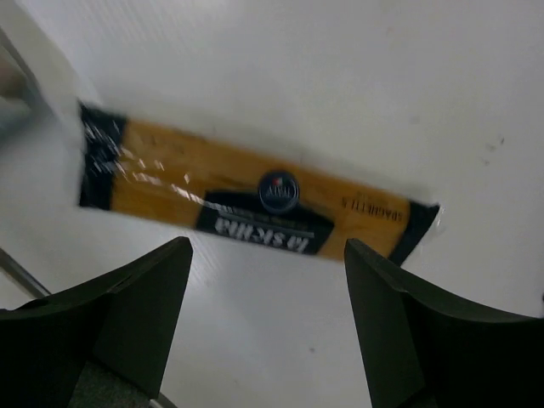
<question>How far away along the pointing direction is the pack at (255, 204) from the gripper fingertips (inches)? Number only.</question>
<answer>2.9</answer>
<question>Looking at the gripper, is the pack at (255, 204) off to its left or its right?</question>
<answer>left</answer>
